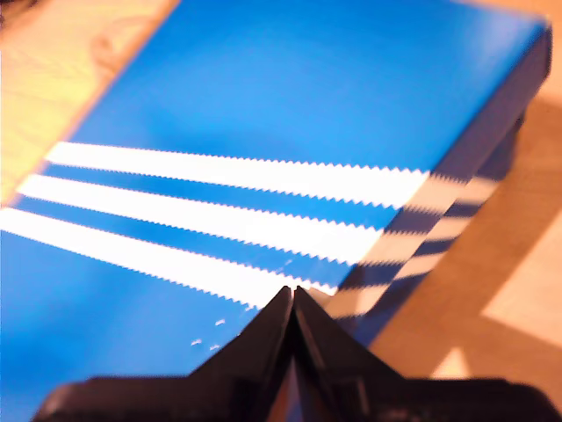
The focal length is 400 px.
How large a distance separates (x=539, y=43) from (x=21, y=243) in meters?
0.262

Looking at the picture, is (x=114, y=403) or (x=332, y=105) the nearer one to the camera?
(x=114, y=403)

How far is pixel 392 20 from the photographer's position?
174 millimetres

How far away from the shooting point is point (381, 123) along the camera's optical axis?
6.16 inches

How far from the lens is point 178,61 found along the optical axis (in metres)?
0.225

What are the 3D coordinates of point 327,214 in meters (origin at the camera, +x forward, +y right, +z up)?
(0.150, 0.016, -0.001)

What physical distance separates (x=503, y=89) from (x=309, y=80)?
0.078 metres

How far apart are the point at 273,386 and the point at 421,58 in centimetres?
13.6

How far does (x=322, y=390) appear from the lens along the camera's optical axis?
79mm

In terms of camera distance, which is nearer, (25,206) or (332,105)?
(332,105)

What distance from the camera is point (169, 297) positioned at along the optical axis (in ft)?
0.545

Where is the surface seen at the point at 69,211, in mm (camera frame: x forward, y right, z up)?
(214, -115, 0)

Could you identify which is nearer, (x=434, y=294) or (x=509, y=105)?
(x=509, y=105)

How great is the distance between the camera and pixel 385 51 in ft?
0.555

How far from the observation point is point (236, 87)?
0.198 meters

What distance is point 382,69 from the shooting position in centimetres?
16.6

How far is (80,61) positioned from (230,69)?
0.378 meters

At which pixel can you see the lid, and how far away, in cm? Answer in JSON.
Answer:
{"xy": [290, 115], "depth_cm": 17.7}
